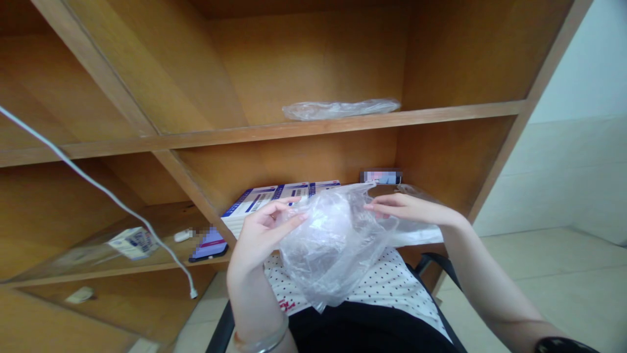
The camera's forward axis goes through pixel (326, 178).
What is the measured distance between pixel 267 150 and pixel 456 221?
0.59 metres

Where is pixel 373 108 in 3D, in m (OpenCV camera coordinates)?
(0.086, -0.171, 0.292)

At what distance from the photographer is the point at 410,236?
356 millimetres

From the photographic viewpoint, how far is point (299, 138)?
59.2 cm

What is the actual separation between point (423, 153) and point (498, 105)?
0.27 meters

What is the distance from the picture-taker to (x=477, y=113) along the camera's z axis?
0.23 metres

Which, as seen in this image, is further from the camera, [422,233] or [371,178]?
[371,178]

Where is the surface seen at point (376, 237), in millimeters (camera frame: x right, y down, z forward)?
(94, 147, 301)

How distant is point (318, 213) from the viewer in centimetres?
24.2

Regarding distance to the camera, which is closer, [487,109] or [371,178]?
[487,109]

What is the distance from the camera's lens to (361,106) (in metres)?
0.30

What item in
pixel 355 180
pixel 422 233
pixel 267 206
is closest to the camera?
pixel 267 206

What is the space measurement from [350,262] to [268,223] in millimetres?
156

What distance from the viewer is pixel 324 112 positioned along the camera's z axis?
0.31 m

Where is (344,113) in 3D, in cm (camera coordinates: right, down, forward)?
(3.2, -15.8, 29.0)

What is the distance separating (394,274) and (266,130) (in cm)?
52.9

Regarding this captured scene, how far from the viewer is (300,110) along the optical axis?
0.997 feet

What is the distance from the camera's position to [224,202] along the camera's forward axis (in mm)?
323

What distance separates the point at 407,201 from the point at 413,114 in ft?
0.56

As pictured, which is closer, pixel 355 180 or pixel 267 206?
pixel 267 206

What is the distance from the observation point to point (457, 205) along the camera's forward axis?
389 millimetres

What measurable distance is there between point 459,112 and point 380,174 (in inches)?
17.38

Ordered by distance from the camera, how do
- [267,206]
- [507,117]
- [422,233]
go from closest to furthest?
[267,206] < [507,117] < [422,233]
